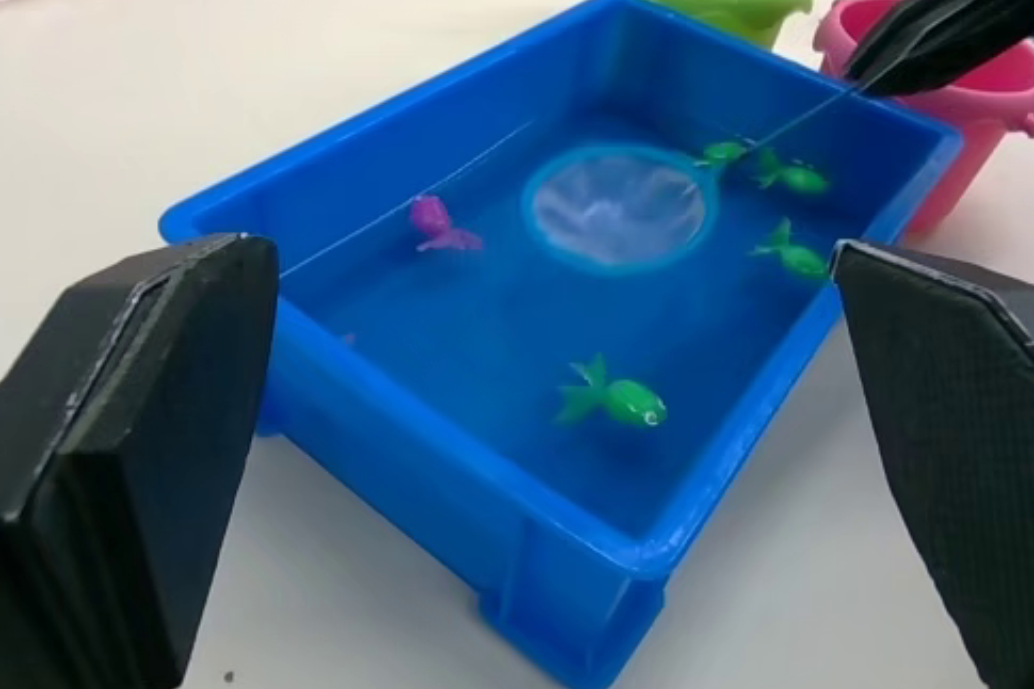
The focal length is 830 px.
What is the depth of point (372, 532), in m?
0.261
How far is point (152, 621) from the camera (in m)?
0.066
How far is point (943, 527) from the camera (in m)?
0.076
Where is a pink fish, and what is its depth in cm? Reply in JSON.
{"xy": [433, 220], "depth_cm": 34.4}
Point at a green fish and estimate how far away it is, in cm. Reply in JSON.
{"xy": [627, 399], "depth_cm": 28.5}
